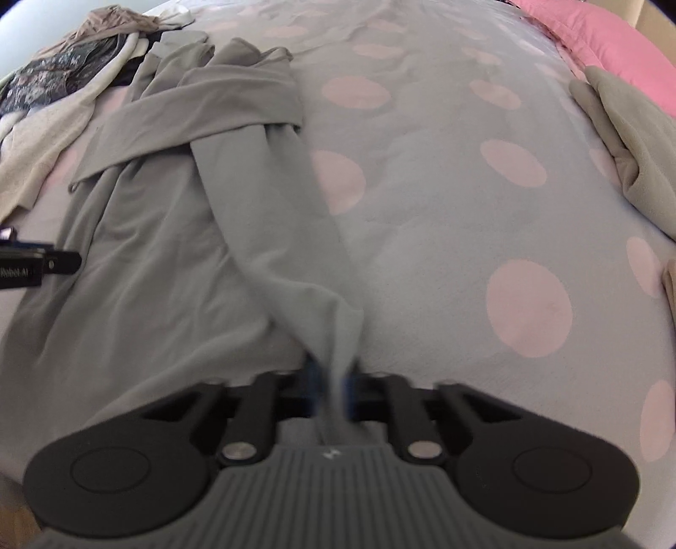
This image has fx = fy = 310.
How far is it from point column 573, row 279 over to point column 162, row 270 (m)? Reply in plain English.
A straight line from point column 573, row 279 to point column 162, row 270 would be 0.267 m long.
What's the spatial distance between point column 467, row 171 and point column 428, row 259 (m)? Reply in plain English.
Point column 467, row 171 and point column 428, row 259 sit about 0.090 m from each other.
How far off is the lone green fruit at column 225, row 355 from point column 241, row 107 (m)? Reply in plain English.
There isn't a lone green fruit in this view.
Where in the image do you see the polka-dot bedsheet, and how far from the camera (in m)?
column 464, row 210, 0.200 m
